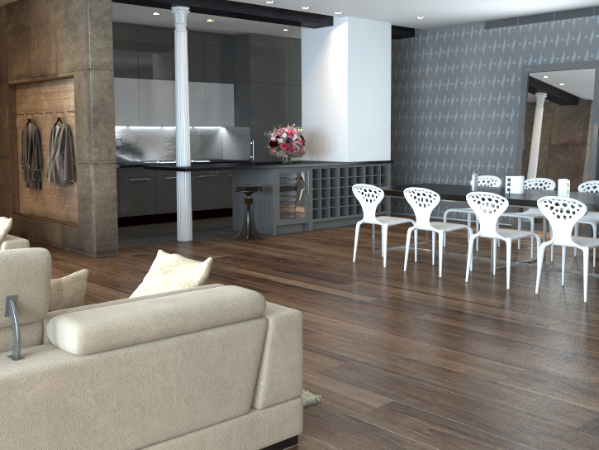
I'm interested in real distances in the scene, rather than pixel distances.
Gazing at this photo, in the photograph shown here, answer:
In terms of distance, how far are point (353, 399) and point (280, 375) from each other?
2.55 feet

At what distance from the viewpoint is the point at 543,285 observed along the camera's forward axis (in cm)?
640

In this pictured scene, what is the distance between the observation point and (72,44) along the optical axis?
8.09 m

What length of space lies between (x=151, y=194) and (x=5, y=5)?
10.6 feet

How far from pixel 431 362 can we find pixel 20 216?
694 cm

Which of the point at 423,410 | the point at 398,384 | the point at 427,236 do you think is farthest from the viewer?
the point at 427,236

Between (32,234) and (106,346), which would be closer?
(106,346)

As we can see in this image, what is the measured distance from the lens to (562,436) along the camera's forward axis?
3.23 m

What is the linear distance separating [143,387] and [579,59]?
28.3 ft

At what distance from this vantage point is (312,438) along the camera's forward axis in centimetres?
325

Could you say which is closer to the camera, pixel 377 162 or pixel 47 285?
pixel 47 285

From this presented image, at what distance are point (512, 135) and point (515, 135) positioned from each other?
56mm

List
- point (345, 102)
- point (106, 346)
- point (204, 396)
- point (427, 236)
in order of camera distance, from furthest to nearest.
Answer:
point (345, 102)
point (427, 236)
point (204, 396)
point (106, 346)

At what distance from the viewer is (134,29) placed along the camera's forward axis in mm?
11035

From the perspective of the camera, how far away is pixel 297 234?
9.84 metres

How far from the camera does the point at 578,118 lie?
9597 mm

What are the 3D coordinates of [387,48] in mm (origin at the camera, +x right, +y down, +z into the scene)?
(1311, -2640, 10840)

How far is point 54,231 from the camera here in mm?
8843

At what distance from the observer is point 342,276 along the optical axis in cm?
690

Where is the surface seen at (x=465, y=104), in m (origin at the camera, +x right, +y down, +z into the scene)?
(2.53, -1.83, 11.03)

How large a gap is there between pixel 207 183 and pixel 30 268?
921cm

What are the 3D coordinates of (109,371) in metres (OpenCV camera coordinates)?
(-0.65, 0.50, 2.55)

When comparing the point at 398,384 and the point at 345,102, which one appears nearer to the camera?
the point at 398,384
